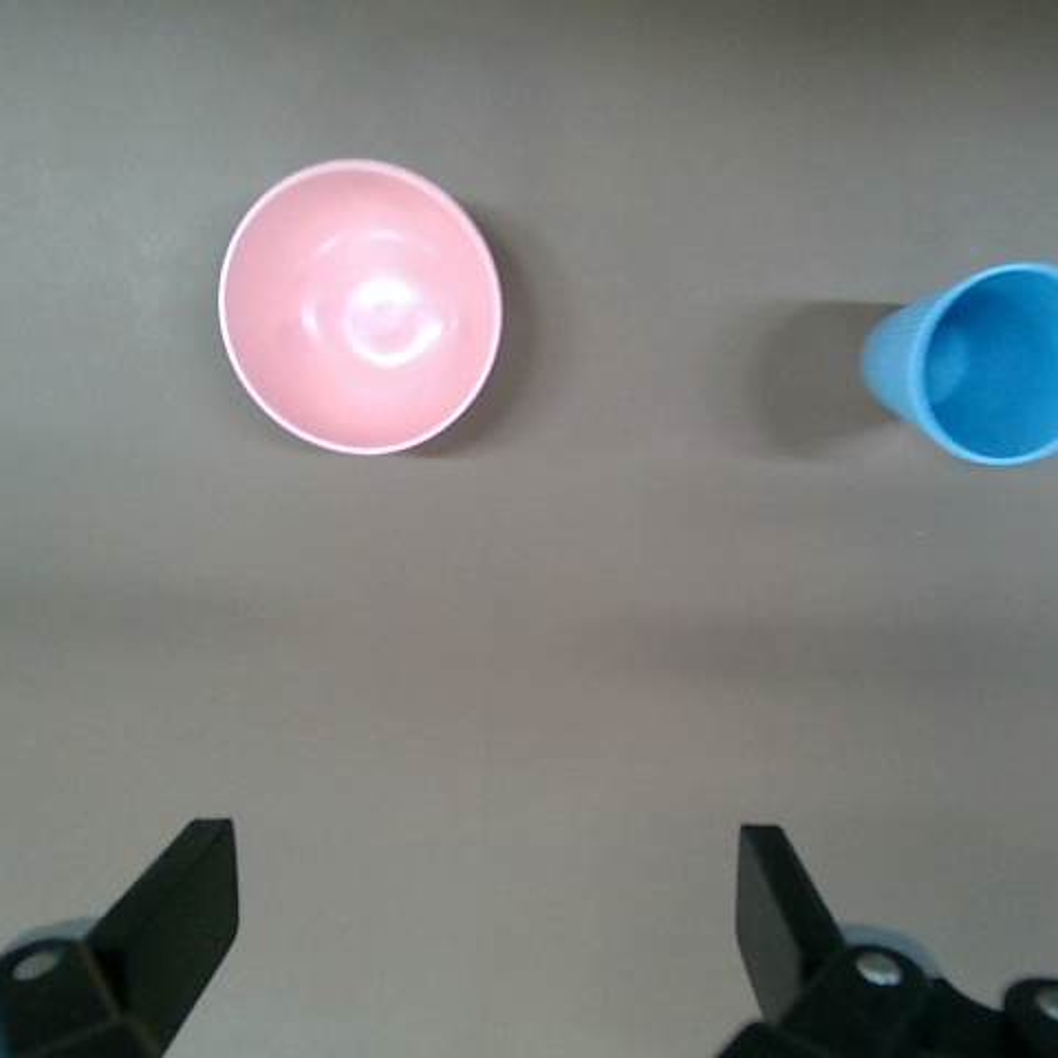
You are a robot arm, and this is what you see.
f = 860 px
> Width of the pink bowl seen at (358, 285) please.
A. 62 mm
B. 135 mm
C. 28 mm
B
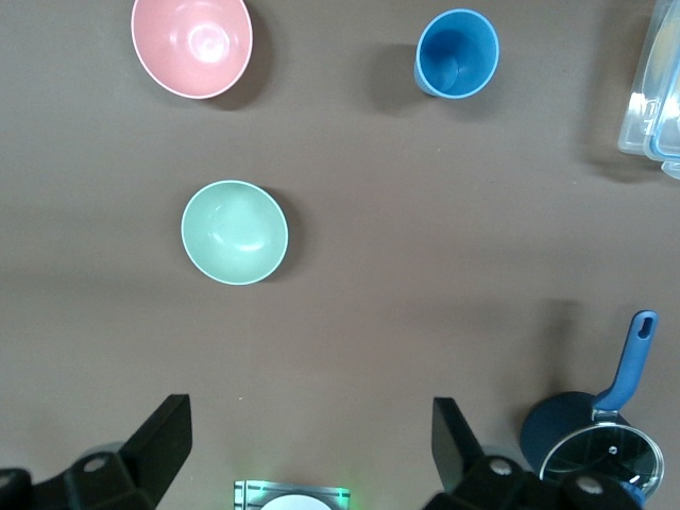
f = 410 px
> Width of the green bowl seen at (235, 228) please.
A. 79 mm
B. 135 mm
B
